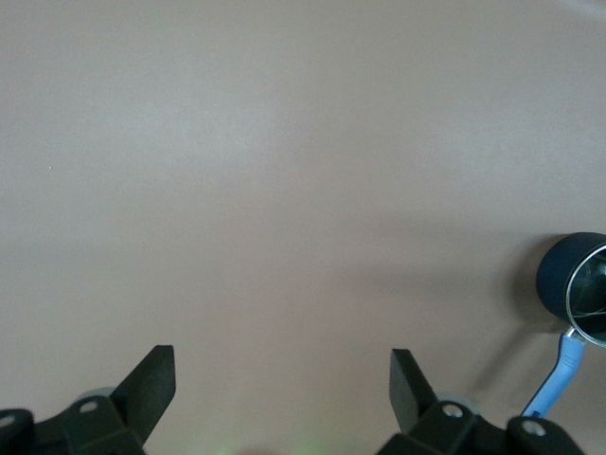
(1) what depth is the point at (216, 276) at
Roughly is fine.
Solution: About 64 cm
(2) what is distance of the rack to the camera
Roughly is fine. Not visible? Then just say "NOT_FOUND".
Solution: NOT_FOUND
(3) Point to the pot, then give the depth in centimeters. Not visible? Then just say "NOT_FOUND".
Solution: (568, 281), 55 cm
(4) The point at (120, 354) — depth? Roughly is fine.
Solution: About 67 cm
